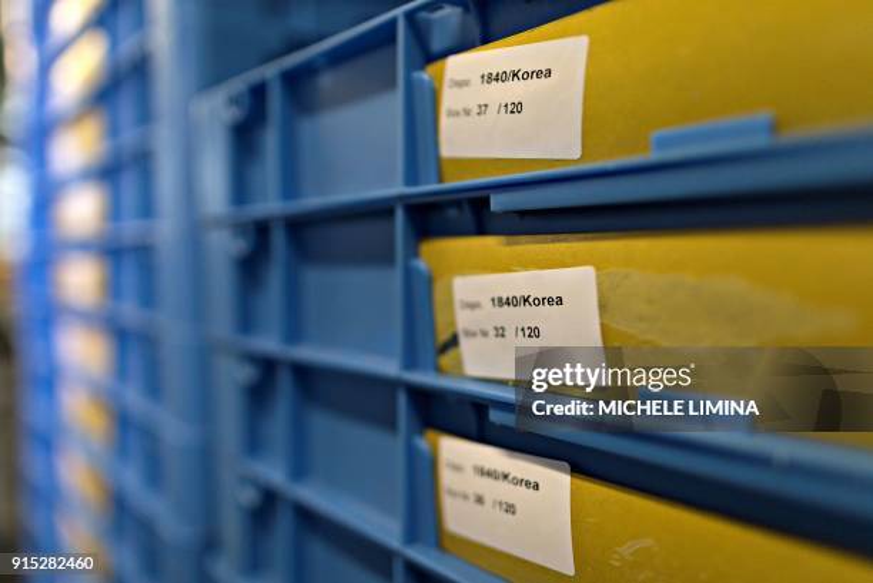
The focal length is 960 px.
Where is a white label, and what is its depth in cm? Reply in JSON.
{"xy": [515, 101], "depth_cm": 39.7}
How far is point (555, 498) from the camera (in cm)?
39.3
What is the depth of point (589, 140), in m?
0.377
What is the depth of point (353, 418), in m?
0.482
